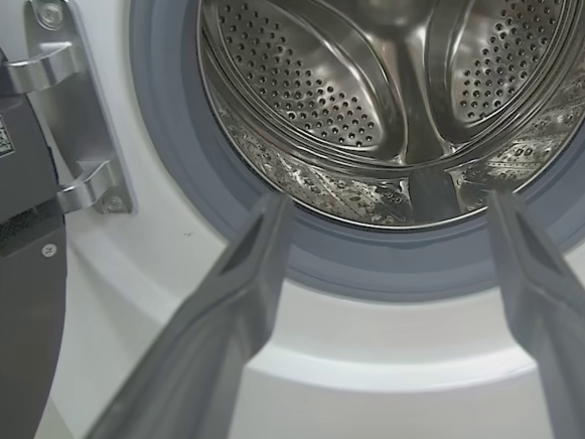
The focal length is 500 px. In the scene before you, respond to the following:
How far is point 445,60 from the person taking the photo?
2.150 ft

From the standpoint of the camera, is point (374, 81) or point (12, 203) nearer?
point (12, 203)

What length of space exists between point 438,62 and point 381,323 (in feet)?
1.347

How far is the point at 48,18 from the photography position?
305 mm

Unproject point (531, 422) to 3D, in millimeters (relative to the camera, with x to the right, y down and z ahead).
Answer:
(214, 186, 432)

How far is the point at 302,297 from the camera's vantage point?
0.406 m

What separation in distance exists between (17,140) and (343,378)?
0.292 m

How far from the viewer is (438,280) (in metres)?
0.379

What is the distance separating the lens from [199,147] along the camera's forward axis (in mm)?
346

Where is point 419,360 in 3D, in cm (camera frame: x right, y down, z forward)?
(10.8, 12.2, 42.6)

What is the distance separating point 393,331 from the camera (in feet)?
1.361

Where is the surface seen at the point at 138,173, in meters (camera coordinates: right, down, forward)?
(-0.102, -0.032, 0.362)

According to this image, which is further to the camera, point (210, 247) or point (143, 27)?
point (210, 247)

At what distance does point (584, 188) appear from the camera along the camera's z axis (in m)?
0.325

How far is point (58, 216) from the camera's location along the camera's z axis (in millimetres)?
329

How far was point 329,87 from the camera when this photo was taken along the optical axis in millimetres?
712

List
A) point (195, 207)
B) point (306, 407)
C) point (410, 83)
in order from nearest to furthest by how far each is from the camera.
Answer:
1. point (195, 207)
2. point (306, 407)
3. point (410, 83)

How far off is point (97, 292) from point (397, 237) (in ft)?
0.772

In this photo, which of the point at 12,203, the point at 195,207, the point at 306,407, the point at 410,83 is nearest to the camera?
the point at 12,203

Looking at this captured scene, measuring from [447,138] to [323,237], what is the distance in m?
0.392

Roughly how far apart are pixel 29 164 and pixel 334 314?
23.4 centimetres

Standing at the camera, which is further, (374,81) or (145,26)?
(374,81)

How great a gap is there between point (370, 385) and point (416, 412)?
52 mm
